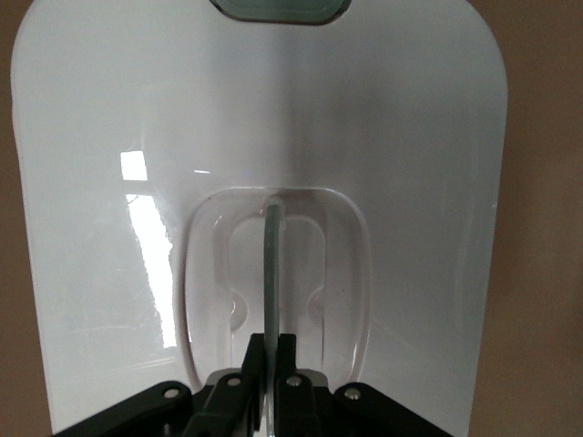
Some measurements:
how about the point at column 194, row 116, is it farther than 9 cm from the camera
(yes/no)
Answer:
yes
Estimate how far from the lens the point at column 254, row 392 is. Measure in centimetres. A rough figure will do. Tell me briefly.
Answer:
It's 12 cm away.
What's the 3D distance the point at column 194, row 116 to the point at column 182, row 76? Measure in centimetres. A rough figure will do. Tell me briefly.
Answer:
approx 2 cm
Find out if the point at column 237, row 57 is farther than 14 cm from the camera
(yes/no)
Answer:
yes
